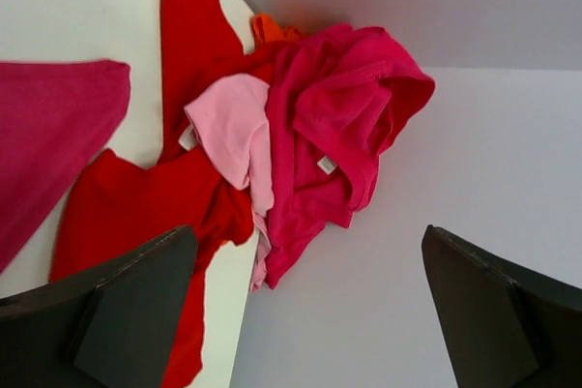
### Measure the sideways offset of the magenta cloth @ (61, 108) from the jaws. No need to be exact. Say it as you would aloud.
One hundred fifty-nine millimetres to the left

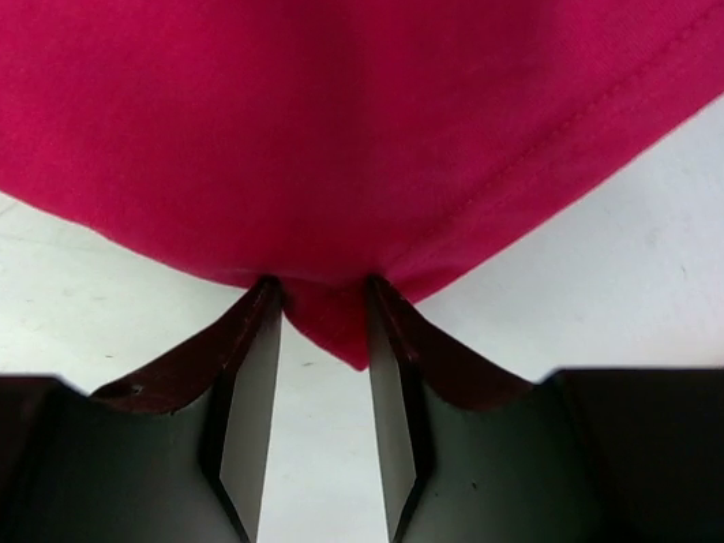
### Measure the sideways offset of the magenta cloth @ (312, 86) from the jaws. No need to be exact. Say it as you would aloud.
Two millimetres to the left

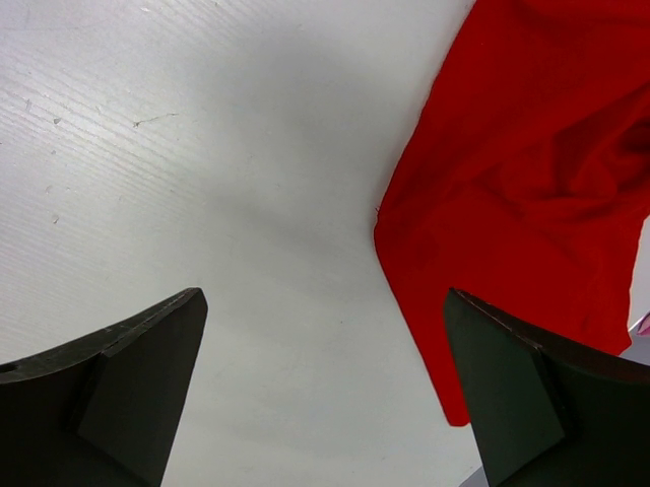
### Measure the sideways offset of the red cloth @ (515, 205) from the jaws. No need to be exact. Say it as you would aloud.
One hundred thirteen millimetres to the right

